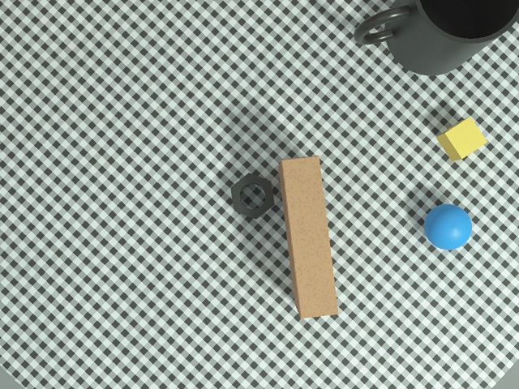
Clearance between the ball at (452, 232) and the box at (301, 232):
9.6 cm
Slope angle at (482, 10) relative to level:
90 degrees
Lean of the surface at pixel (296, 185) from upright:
90 degrees
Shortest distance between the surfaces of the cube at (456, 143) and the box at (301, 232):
12.4 cm
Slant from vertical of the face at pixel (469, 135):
90 degrees
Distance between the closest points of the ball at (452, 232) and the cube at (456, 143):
4.3 cm
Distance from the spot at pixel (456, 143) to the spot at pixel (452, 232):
8.4 cm
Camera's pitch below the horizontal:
88 degrees
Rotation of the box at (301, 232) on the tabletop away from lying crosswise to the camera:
83 degrees
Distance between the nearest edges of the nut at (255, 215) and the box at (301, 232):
0.8 cm
